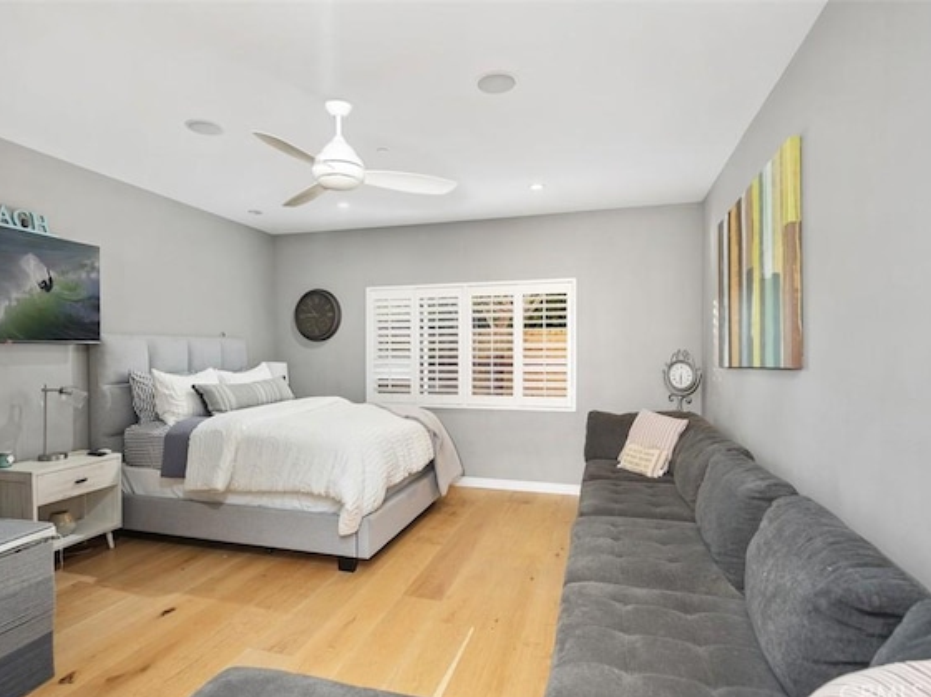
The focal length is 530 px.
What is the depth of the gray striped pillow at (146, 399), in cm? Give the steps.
Endpoints: (138, 371), (147, 422)
Real size ≈ 38.0 cm
Size in pixels = √((147 - 138)² + (422 - 371)²) = 52 px
Distance = focal length · real size / size in pixels = 530 · 38.0 / 52 = 387.3 cm
